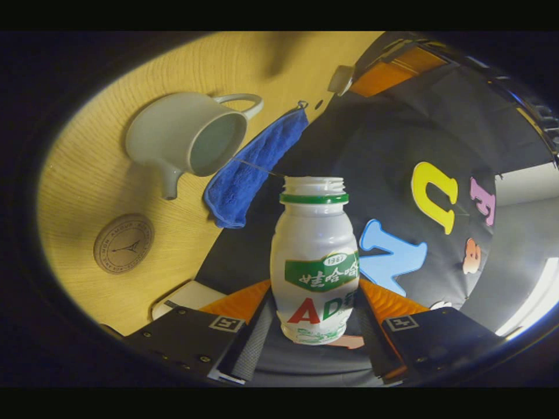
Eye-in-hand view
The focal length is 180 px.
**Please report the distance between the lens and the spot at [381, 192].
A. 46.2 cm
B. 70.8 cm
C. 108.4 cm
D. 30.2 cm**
A

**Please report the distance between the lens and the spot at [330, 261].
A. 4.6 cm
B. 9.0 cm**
B

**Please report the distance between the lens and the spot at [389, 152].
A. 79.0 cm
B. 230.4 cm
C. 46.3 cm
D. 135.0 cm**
C

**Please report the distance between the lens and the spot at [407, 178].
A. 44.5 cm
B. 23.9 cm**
A

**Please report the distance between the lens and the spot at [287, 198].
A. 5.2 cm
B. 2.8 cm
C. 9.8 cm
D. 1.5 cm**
C

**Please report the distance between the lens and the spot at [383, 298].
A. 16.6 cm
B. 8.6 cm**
B

